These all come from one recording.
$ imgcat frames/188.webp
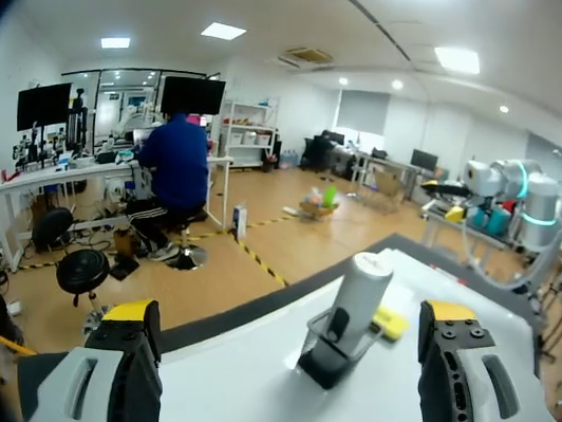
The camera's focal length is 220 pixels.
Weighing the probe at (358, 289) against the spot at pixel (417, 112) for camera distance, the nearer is the probe at (358, 289).
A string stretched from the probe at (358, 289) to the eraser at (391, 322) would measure 0.22 m.
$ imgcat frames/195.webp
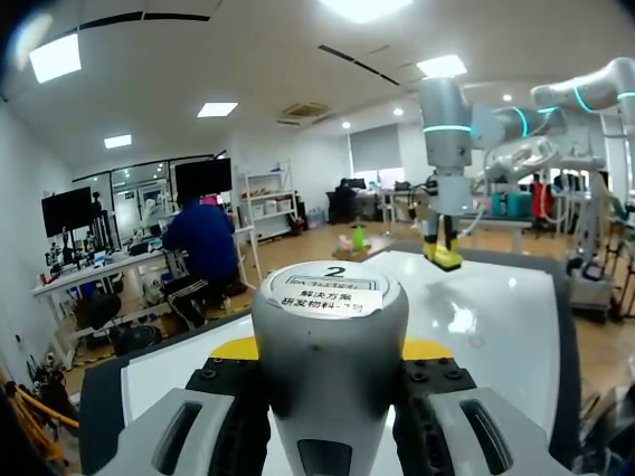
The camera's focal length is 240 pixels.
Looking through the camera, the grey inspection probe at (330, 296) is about 0.07 m away.
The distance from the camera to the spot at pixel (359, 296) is 0.07 m.
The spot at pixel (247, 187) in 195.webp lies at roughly 4.63 m from the camera.
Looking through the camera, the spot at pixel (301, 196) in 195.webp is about 5.71 m away.
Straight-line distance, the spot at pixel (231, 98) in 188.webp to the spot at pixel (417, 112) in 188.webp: 4.19 m.
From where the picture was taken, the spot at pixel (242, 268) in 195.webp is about 2.81 m away.
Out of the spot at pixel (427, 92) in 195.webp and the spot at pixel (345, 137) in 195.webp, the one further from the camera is the spot at pixel (345, 137) in 195.webp.
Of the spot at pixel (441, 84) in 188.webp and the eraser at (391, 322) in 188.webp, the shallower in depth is the eraser at (391, 322) in 188.webp.
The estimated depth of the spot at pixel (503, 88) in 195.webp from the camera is 2.35 m.
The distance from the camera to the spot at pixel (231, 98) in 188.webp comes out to 4.29 m.
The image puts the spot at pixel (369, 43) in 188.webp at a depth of 2.44 m.
